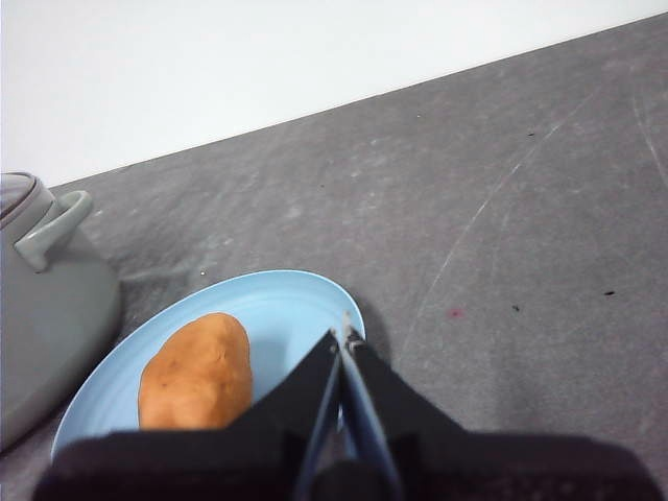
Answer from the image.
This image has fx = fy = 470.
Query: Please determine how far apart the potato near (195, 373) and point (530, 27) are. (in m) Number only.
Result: 0.654
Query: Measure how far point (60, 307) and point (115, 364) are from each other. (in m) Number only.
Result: 0.055
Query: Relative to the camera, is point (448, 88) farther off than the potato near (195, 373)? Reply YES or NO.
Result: YES
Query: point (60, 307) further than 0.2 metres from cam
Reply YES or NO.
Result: YES
